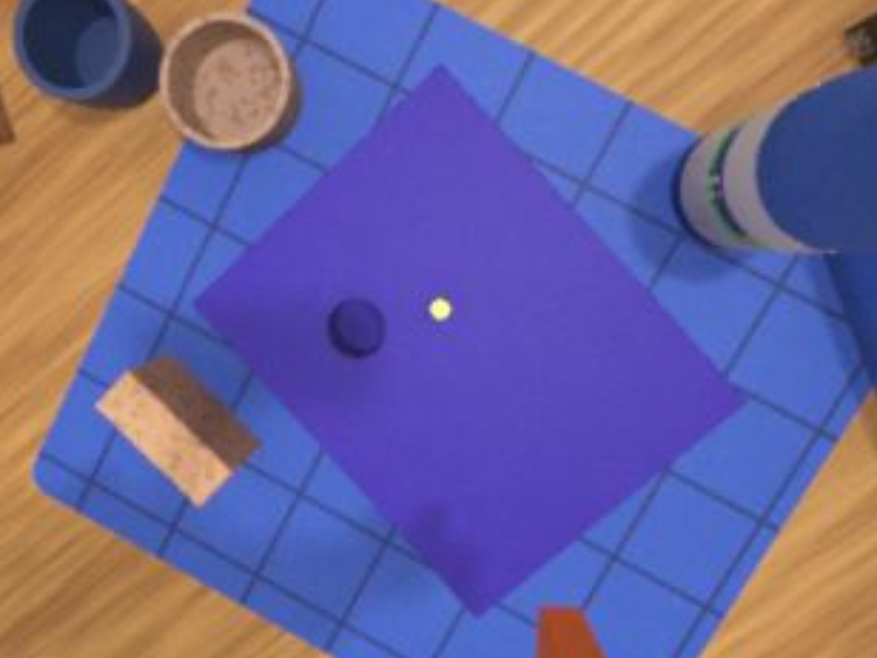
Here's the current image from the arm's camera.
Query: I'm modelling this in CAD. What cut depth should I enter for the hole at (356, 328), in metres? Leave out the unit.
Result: 0.02
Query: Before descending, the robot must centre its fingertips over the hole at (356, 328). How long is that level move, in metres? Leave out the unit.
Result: 0.04
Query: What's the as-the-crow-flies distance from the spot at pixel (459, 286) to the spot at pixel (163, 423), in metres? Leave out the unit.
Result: 0.13
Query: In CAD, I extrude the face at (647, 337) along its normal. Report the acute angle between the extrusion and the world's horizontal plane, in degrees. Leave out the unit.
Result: 90
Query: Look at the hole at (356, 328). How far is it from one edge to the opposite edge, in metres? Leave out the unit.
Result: 0.02
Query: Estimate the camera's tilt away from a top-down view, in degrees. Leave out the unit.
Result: 7
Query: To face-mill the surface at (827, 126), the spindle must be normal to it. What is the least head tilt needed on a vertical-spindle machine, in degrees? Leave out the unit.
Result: 70
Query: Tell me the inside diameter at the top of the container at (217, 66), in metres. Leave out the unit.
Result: 0.05
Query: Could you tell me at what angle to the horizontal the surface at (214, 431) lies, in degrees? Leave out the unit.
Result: 89
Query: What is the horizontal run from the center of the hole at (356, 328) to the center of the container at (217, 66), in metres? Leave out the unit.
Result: 0.11
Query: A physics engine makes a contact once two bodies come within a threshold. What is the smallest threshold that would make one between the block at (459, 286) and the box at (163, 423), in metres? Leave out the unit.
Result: 0.04
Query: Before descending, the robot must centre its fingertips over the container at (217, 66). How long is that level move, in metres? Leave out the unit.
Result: 0.14
